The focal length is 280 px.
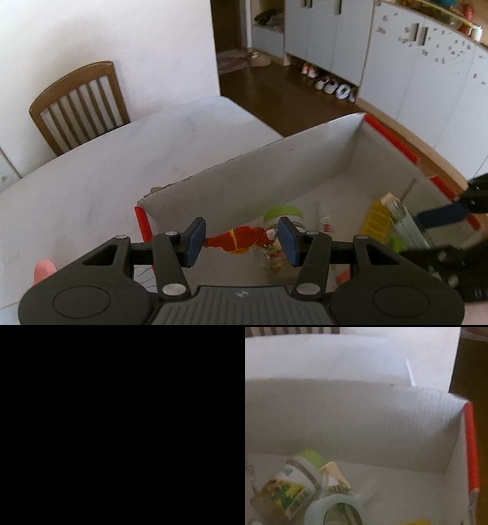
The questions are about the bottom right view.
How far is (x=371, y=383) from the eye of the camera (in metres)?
0.25

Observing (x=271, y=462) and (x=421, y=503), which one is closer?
(x=421, y=503)

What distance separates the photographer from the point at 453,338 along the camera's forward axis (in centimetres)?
121.8

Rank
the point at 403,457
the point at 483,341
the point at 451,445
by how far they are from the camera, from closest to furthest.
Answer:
the point at 451,445, the point at 403,457, the point at 483,341

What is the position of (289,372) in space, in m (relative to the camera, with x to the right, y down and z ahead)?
(-0.130, -0.096, 0.466)

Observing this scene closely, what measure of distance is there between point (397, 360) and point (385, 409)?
24.7cm

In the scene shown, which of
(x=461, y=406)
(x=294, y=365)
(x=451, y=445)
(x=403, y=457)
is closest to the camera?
(x=461, y=406)

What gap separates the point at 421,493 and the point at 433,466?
34mm

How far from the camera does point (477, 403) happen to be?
1.59 m

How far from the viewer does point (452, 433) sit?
0.863 ft

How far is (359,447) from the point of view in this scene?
302 millimetres

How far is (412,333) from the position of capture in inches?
48.30

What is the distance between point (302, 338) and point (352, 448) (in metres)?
0.34

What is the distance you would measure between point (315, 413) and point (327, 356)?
244mm

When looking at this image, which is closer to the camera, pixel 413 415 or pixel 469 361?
pixel 413 415

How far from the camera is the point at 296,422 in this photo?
0.29m

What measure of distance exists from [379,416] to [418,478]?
0.09 meters

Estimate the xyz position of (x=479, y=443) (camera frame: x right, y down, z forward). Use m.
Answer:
(0.589, 0.071, 1.372)

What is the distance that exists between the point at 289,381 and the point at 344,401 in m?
0.06

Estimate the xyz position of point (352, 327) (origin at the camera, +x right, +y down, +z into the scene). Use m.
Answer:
(-0.055, -0.452, 1.231)

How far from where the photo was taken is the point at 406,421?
0.876 feet

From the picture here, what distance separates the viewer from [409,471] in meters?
0.31

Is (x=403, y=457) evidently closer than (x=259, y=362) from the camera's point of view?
Yes
